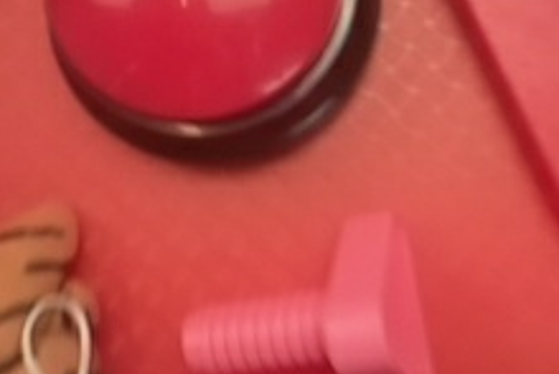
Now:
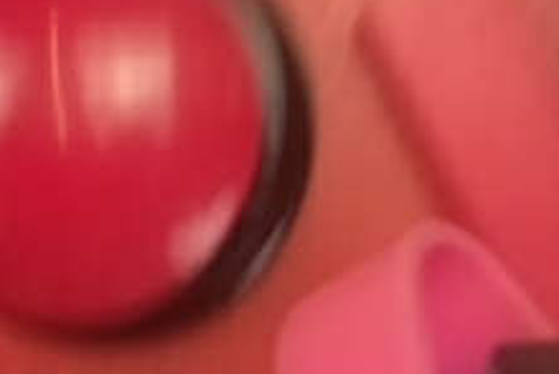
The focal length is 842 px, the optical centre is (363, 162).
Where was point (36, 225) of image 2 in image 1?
[169, 55]
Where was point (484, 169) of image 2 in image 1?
[510, 40]
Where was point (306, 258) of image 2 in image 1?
[367, 118]
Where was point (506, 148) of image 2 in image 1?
[529, 25]
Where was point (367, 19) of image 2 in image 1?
out of view
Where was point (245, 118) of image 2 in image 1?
out of view
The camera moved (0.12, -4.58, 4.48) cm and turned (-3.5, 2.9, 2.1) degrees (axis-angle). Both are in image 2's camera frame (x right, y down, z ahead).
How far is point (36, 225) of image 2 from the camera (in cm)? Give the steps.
Match in image 1: (169, 55)
Lens distortion: small
With the camera's turn undone = (169, 55) rotated by (3.5, -2.9, -2.1) degrees = (117, 9)
Parallax in y = 9 - 225 = -216 px
Pixels from centre = 9 - 162 = -153 px
Depth = (focal length × move down - pixels from centre × move ahead) / parallax = (842 × (-4.58) - (-153) × 4.48) / (-216) = (-3856.36 - (-685.44)) / (-216) = -3170.92 / (-216) = 14.7 cm
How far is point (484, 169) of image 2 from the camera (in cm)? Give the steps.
Match in image 1: (510, 40)
Lens distortion: small
With the camera's turn undone = (510, 40) rotated by (3.5, -2.9, -2.1) degrees = (462, -17)
Parallax in y = -17 - 169 = -186 px
Pixels from centre = -17 - 162 = -179 px
Depth = (focal length × move down - pixels from centre × move ahead) / parallax = (842 × (-4.58) - (-179) × 4.48) / (-186) = (-3856.36 - (-801.92)) / (-186) = -3054.44 / (-186) = 16.4 cm
